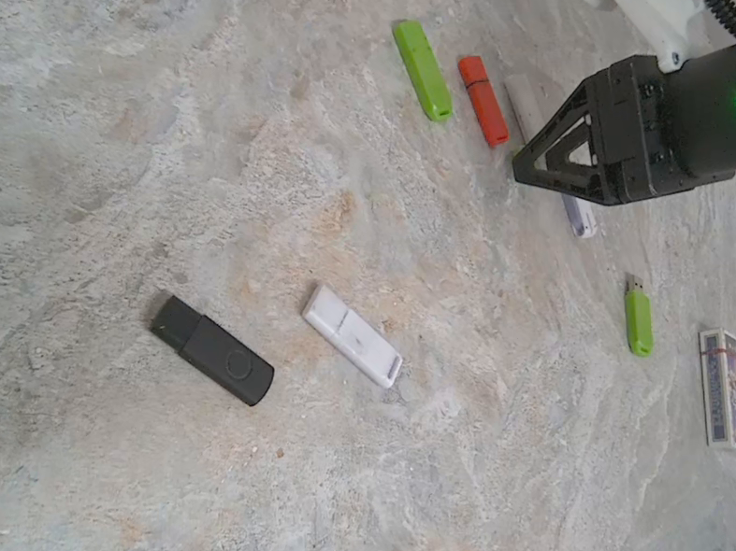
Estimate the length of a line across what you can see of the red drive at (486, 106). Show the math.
True size: about 5.7 cm
Edge pixels: (467, 56), (501, 145)
Size in pixels = sqrt((501 - 467)^2 + (145 - 56)^2) = 95 px
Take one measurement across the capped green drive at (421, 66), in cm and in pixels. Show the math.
True size: about 5.9 cm
Edge pixels: (403, 21), (444, 120)
Size in pixels = sqrt((444 - 403)^2 + (120 - 21)^2) = 107 px
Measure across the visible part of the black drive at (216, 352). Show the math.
True size: about 5.3 cm
Edge pixels: (157, 308), (268, 391)
Size in pixels = sqrt((268 - 157)^2 + (391 - 308)^2) = 139 px
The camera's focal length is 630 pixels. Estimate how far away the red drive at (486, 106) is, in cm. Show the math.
Distance from the camera = focal length * true size / size in pixels = 630 * 5.7 / 95 = 37.8 cm
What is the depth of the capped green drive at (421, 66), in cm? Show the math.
Distance from the camera = focal length * true size / size in pixels = 630 * 5.9 / 107 = 34.7 cm
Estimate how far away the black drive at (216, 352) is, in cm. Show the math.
Distance from the camera = focal length * true size / size in pixels = 630 * 5.3 / 139 = 24.0 cm
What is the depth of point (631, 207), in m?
0.486
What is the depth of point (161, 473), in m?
0.232
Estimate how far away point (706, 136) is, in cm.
31.9
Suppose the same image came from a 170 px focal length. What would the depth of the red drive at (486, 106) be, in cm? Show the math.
Distance from the camera = focal length * true size / size in pixels = 170 * 5.7 / 95 = 10.2 cm
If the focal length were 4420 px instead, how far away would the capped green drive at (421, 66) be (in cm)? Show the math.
Distance from the camera = focal length * true size / size in pixels = 4420 * 5.9 / 107 = 243.7 cm
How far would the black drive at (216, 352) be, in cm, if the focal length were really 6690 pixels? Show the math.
Distance from the camera = focal length * true size / size in pixels = 6690 * 5.3 / 139 = 255.1 cm
